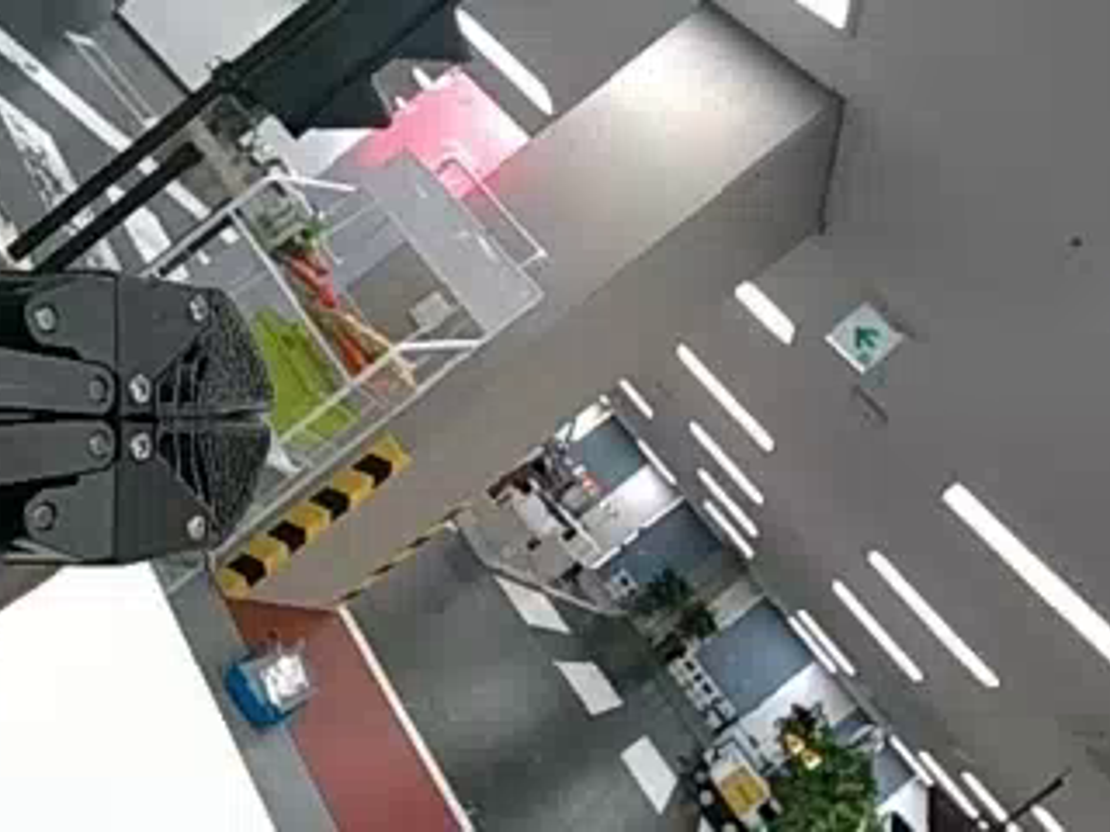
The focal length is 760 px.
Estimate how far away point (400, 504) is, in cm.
289.6
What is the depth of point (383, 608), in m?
3.981
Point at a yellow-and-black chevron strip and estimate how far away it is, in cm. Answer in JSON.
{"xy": [275, 546], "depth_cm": 262.5}
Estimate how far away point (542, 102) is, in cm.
569.5
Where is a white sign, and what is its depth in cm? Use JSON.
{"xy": [861, 338], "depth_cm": 322.5}
